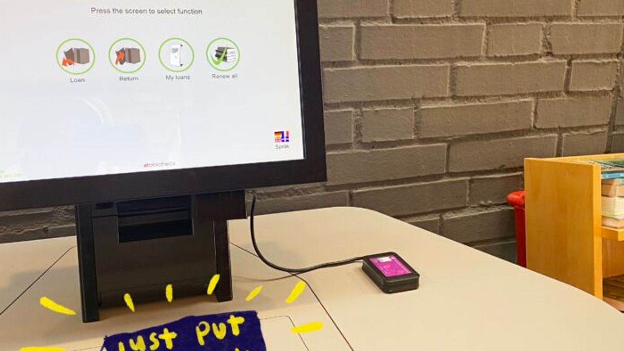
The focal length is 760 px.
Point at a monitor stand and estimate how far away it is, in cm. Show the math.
Location: (154, 248)
Opposite edges: (79, 268), (245, 214)
Size in pixels = sqrt((245 - 79)**2 + (268 - 214)**2) = 175 px
Actual size ~ 19.4 cm
Distance = focal length * actual size / size in pixels = 760 * 19.4 / 175 = 84.3 cm
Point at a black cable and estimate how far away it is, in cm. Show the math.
Location: (281, 267)
Opposite edges: (249, 232), (358, 262)
Size in pixels = sqrt((358 - 249)**2 + (262 - 232)**2) = 113 px
Actual size ~ 14.3 cm
Distance = focal length * actual size / size in pixels = 760 * 14.3 / 113 = 96.2 cm
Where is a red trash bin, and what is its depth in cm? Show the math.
Location: (519, 224)
Opposite edges: (516, 191), (522, 267)
Size in pixels = sqrt((522 - 516)**2 + (267 - 191)**2) = 76 px
Actual size ~ 13.6 cm
Distance = focal length * actual size / size in pixels = 760 * 13.6 / 76 = 136.0 cm
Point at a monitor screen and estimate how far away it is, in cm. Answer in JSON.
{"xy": [134, 49], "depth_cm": 80.9}
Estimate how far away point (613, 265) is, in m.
1.408
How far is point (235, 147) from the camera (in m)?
0.847
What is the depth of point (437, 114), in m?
1.314
